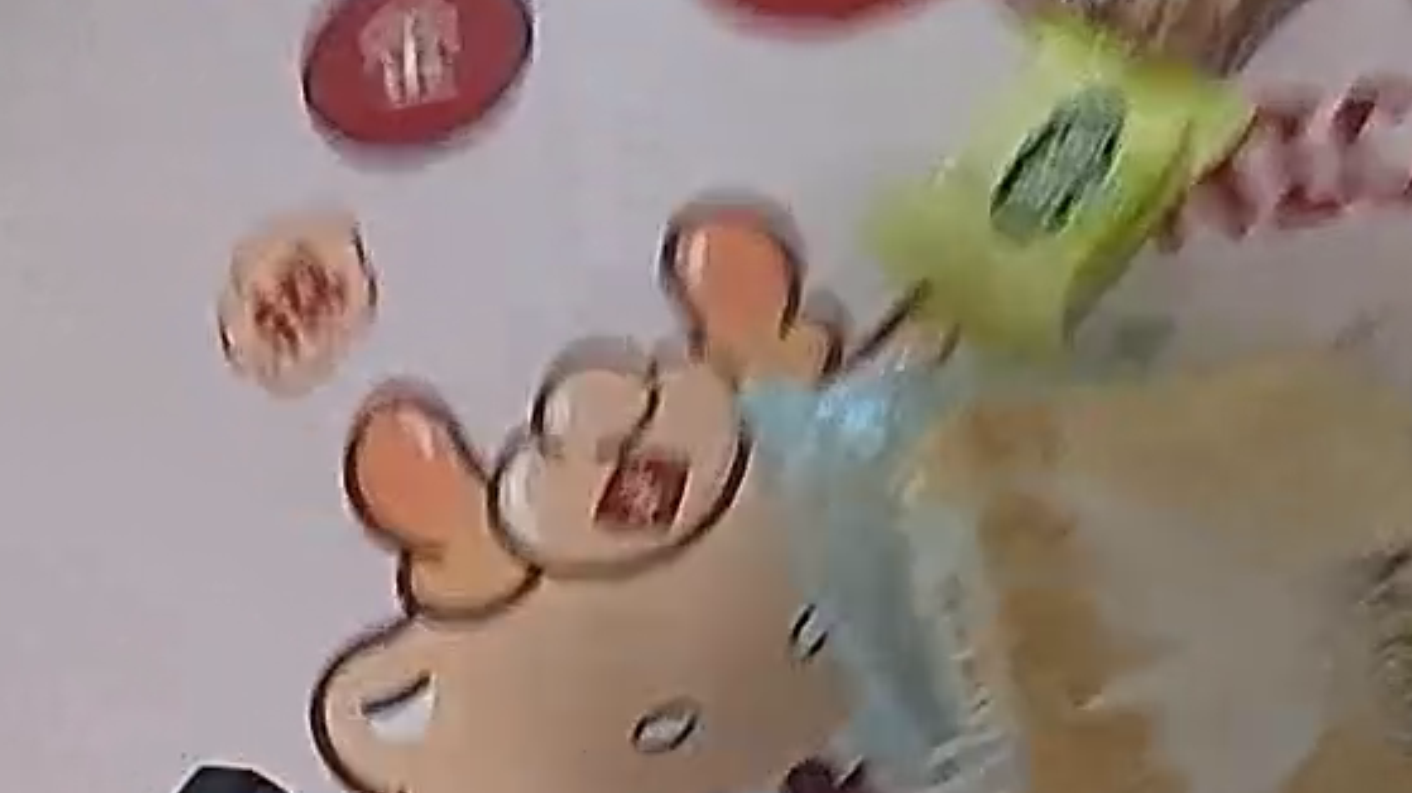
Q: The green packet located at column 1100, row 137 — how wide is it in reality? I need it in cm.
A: 4.1
